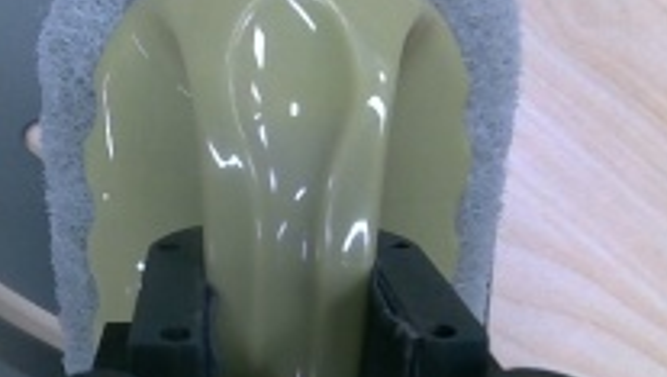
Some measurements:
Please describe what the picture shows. A black gripper is positioned around the shiny olive-green handle of what appears to be a scrubber with a grey, sponge-like pad, above a light wood-grain surface.
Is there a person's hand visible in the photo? No, there is not.
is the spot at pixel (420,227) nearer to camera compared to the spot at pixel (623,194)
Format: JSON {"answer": true}
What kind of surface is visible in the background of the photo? The background shows a light surface with a wood-grain pattern.
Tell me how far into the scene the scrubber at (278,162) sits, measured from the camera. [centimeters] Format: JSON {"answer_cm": 8.7}
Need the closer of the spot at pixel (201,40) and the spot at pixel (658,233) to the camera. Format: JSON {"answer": "spot at pixel (201,40)"}
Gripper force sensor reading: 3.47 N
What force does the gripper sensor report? 3.47 N
